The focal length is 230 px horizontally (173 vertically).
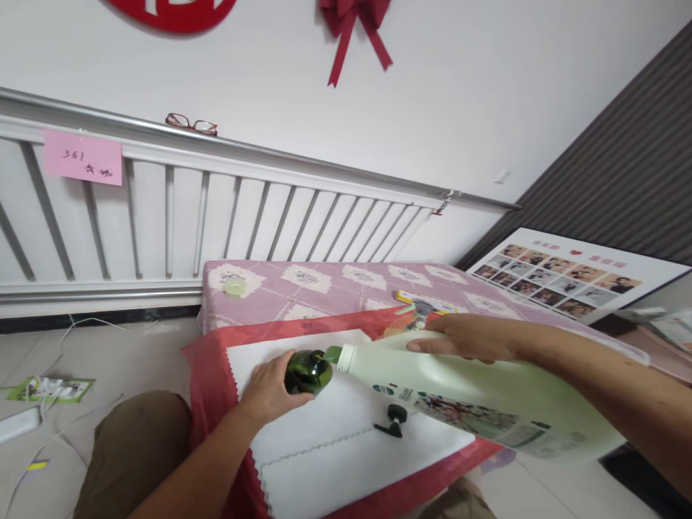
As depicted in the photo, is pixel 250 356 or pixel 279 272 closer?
pixel 250 356

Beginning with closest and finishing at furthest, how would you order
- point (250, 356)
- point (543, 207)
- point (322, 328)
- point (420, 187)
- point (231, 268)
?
point (250, 356) → point (322, 328) → point (231, 268) → point (420, 187) → point (543, 207)

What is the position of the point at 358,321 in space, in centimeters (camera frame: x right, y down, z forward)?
(2.8, 25.0, 73.4)

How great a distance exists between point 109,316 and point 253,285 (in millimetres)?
745

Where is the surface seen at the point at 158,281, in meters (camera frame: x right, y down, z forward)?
(-0.723, 0.114, 0.718)

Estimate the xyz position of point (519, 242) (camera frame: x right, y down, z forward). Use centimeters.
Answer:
(98.5, -13.8, 175.9)

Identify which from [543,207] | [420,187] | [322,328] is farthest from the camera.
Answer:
[543,207]

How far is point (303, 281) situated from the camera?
854 millimetres

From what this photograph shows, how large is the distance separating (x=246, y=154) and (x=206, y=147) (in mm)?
116

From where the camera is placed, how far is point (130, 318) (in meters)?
0.799

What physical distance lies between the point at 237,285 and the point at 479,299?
110.2 cm

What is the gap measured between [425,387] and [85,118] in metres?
0.903

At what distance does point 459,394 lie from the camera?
12.54 inches

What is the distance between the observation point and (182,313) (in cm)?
99.2

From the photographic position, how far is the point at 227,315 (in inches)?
20.92

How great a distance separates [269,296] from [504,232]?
5.601 ft

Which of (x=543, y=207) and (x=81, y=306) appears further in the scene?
(x=543, y=207)

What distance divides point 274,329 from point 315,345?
11.2 cm

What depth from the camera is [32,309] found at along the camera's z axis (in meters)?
0.543

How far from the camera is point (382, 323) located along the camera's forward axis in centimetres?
77.5

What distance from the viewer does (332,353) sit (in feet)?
1.319

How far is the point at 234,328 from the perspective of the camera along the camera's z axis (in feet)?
1.657

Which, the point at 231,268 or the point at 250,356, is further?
the point at 231,268
